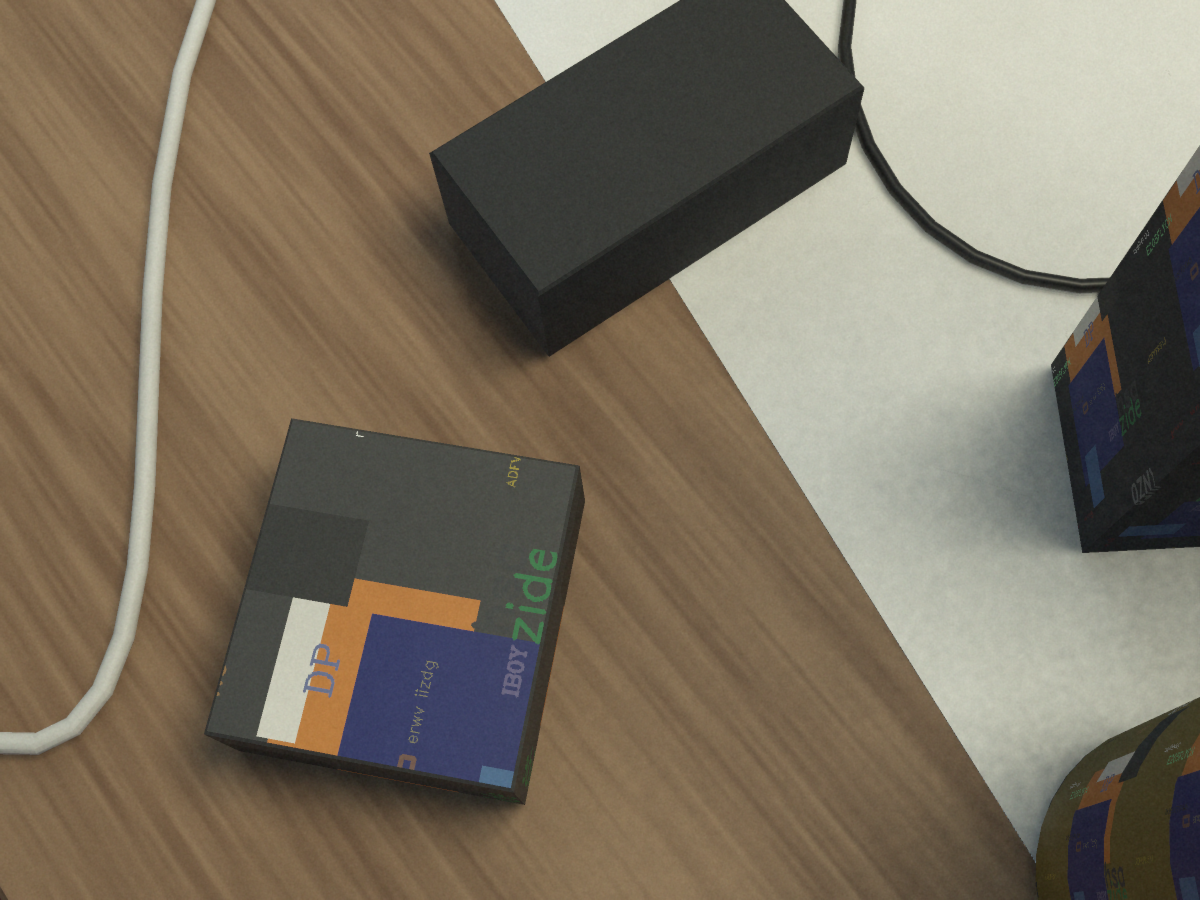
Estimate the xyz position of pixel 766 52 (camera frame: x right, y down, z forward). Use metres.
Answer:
(0.044, -0.105, 0.368)

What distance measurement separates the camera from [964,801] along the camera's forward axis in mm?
340

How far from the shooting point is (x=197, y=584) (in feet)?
1.200

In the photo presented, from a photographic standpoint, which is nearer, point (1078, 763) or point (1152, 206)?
point (1078, 763)

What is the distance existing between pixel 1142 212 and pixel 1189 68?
0.167 feet

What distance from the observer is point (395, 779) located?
34.3 cm

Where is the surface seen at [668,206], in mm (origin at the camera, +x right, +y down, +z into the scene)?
(17, -62, 353)

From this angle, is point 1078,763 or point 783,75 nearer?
point 1078,763

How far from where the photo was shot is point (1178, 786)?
244 millimetres

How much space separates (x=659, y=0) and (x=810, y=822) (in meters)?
0.243

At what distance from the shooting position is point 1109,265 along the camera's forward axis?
386 millimetres

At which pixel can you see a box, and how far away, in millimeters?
(646,158), 358 millimeters

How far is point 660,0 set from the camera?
42.1 cm

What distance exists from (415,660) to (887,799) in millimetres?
120

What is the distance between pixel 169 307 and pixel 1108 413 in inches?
9.94

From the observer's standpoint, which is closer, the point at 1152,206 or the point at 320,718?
the point at 320,718

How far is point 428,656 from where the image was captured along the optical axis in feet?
1.070

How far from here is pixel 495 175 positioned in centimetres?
35.8
